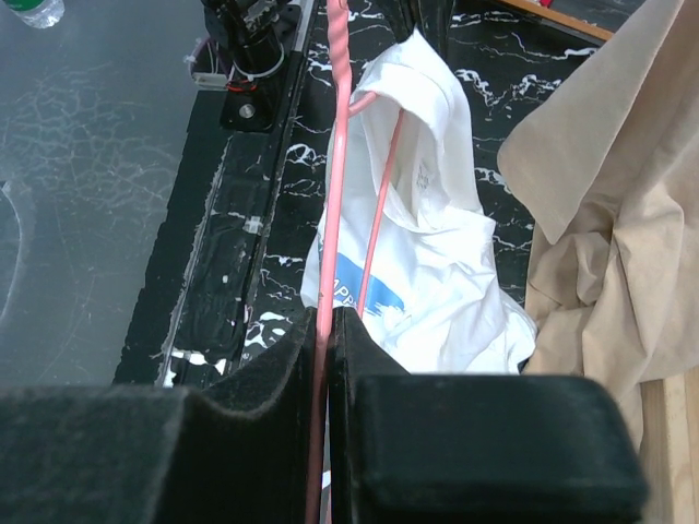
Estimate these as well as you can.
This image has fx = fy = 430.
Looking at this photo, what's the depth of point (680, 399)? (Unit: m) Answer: 0.346m
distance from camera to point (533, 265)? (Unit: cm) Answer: 43.6cm
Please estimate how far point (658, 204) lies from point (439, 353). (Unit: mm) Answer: 187mm
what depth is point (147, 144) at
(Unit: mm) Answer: 542mm
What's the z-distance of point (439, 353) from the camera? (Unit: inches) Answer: 13.4in
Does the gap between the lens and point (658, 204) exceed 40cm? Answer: No
